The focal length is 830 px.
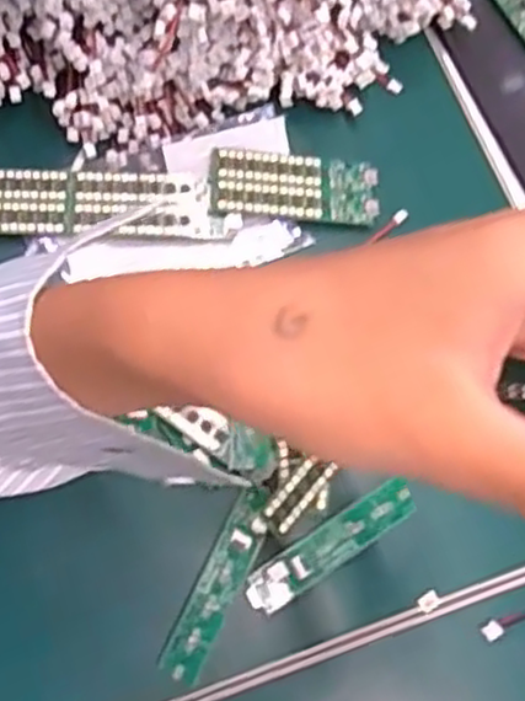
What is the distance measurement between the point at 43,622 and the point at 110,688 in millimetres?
38

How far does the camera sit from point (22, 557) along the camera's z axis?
37.6cm

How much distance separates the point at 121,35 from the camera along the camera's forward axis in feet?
1.250

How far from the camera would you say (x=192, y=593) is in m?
0.383

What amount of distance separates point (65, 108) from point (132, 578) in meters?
0.223

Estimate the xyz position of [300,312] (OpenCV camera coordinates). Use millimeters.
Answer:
(8, -9, 183)

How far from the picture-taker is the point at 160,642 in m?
0.379

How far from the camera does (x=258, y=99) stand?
0.417 metres

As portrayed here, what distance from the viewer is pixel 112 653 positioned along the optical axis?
377 millimetres

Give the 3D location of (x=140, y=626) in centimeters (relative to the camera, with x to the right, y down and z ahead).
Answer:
(-5.3, 11.4, 38.0)

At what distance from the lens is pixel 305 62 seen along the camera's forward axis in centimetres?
40.6

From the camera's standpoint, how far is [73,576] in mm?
379

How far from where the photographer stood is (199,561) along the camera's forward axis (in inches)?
15.18

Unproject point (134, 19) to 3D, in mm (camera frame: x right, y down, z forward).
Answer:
(-61, -159, 376)
